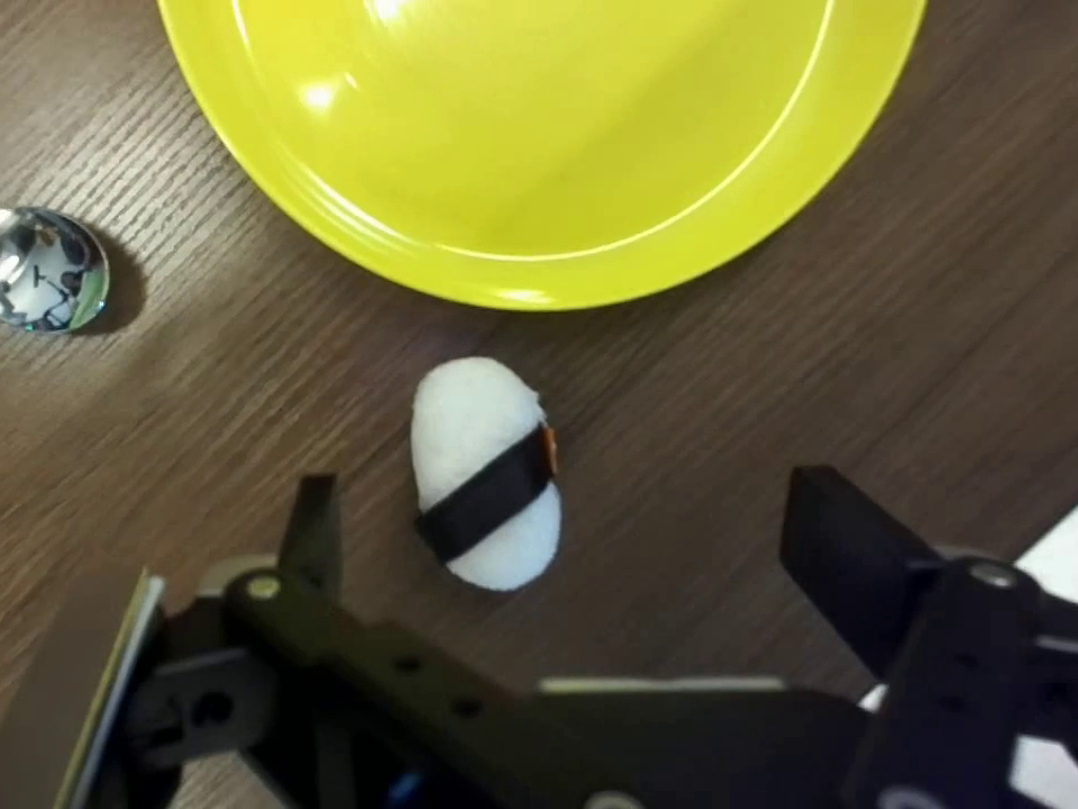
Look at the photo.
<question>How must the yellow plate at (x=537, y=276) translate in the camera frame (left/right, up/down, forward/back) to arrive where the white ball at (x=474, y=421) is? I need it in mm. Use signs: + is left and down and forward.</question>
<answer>(16, 35, -14)</answer>
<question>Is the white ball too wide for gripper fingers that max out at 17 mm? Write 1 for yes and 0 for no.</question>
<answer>1</answer>
